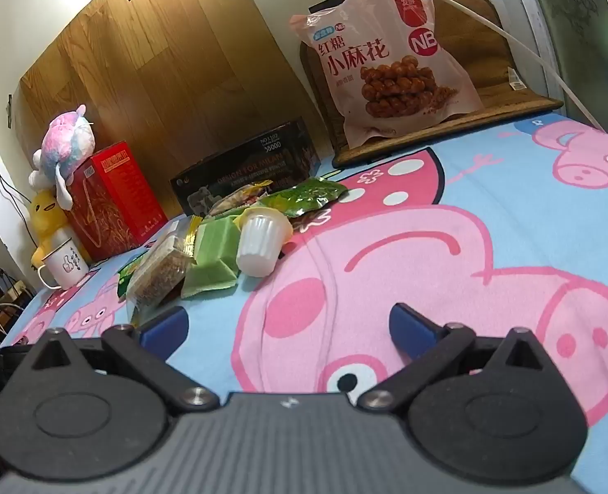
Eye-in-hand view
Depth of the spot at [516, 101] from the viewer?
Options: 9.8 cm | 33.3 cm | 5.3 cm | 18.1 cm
33.3 cm
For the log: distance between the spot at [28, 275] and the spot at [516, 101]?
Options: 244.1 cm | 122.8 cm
122.8 cm
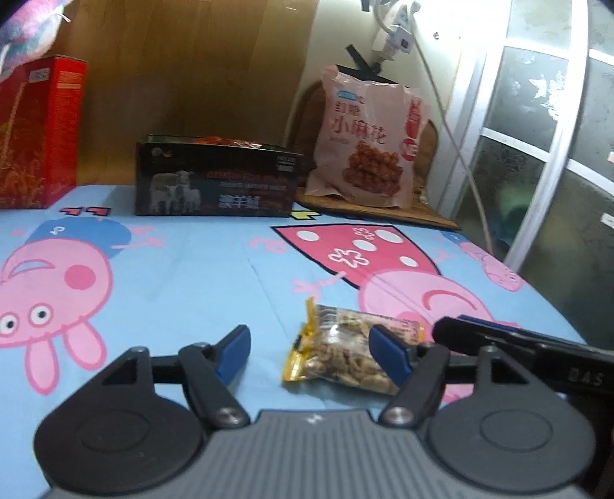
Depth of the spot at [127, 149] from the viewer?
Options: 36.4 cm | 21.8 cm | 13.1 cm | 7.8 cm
36.4 cm
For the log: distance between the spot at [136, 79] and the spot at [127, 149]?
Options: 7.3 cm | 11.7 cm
11.7 cm
